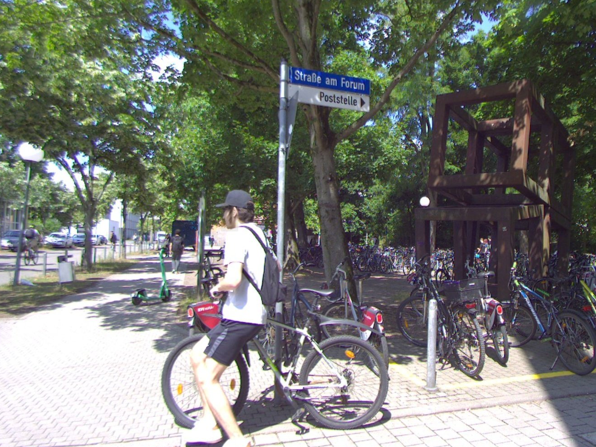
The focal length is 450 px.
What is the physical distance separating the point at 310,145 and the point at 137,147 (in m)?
11.5

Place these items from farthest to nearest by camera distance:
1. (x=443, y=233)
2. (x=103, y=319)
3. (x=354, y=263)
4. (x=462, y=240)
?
(x=443, y=233) > (x=354, y=263) > (x=462, y=240) > (x=103, y=319)

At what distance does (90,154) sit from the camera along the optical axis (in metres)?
18.5

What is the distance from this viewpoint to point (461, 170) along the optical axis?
1169cm

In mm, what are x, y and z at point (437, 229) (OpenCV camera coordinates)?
(12119, 465, 37374)

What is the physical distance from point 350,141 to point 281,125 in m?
13.0

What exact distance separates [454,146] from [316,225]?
27.2 m

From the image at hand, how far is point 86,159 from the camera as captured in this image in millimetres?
18371

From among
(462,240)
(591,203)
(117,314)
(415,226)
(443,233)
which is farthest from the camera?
(443,233)

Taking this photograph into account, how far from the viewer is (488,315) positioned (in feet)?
15.6

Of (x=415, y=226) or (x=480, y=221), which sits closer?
(x=480, y=221)

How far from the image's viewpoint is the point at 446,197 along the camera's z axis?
1099 cm

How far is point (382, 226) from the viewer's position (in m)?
40.0

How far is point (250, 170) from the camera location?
18979mm

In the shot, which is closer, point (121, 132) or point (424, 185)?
point (424, 185)

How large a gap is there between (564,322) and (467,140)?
7.79 m

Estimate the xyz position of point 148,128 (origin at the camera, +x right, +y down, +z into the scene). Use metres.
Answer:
(-5.61, -3.47, 17.95)

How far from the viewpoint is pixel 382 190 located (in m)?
35.8

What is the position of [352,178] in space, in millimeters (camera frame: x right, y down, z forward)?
(1995, -1564, 15920)

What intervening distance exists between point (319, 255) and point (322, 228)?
483 mm

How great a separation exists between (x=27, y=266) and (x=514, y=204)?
2239 centimetres

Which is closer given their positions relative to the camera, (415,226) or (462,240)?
(415,226)

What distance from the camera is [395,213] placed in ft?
141
